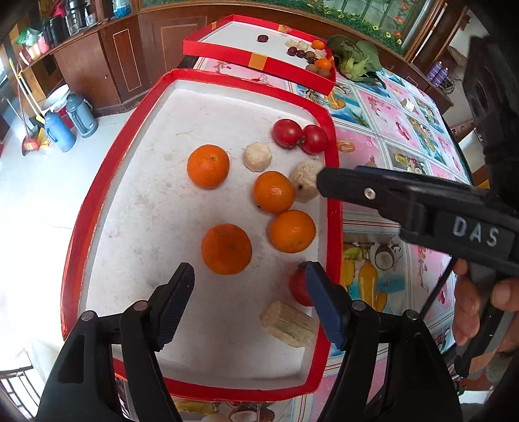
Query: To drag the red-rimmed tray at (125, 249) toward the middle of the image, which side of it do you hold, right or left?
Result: Right.
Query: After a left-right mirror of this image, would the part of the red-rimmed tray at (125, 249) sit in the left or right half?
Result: Right.
